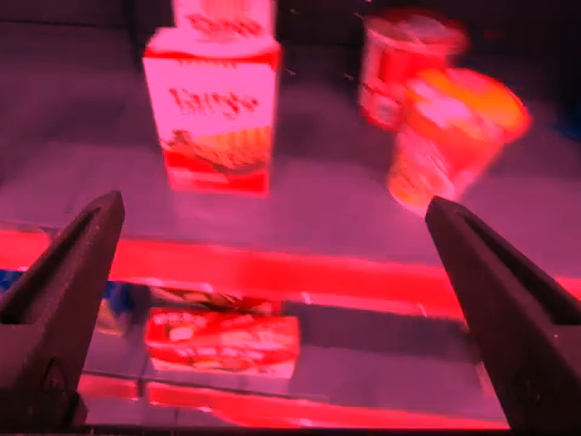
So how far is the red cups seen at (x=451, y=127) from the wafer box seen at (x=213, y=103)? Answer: 0.189 m.
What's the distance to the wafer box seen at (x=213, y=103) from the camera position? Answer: 0.323 m.
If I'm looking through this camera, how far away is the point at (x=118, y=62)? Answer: 0.537 m.
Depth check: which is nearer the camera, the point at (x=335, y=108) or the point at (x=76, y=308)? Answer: The point at (x=76, y=308).
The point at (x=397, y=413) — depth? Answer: 0.685 m.
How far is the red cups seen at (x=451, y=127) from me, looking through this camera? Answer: 0.317 m.
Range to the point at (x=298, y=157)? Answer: 0.440 m.
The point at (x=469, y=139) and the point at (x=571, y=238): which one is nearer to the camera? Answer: The point at (x=469, y=139).
